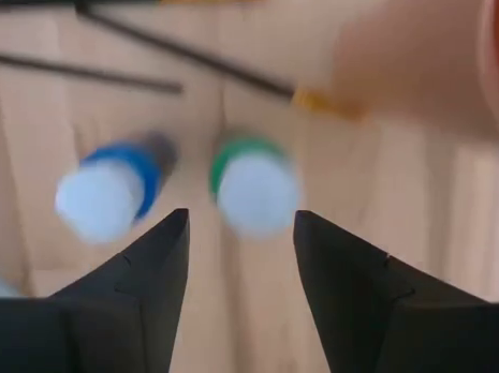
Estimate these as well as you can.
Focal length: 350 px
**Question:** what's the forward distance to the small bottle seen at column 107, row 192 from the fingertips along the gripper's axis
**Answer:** 1.4 cm

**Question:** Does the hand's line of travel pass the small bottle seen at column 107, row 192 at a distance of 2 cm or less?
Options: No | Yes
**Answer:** No

